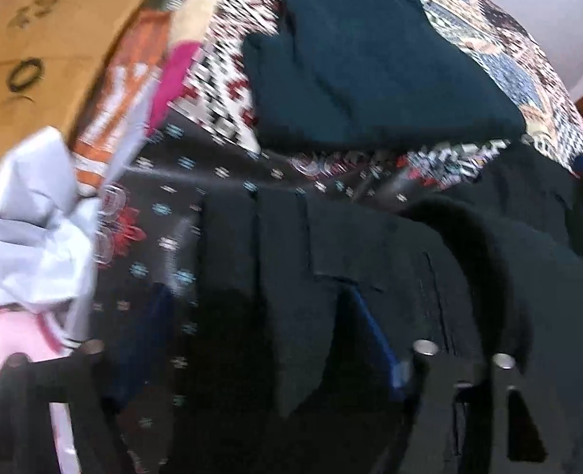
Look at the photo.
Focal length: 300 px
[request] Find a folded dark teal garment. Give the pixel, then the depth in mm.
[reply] column 369, row 62, 211mm
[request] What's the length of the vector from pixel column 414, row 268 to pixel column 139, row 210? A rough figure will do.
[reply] Roughly 141mm in a straight line.
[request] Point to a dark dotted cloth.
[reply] column 172, row 200
